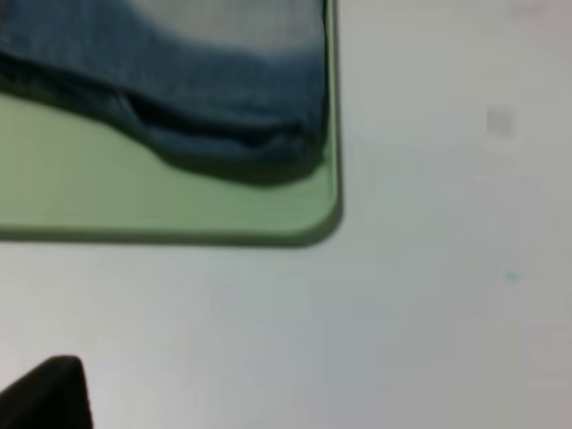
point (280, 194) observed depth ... 0.389 metres
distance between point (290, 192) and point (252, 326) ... 0.086 metres
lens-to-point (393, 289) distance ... 0.357 metres
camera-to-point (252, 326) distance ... 0.343 metres
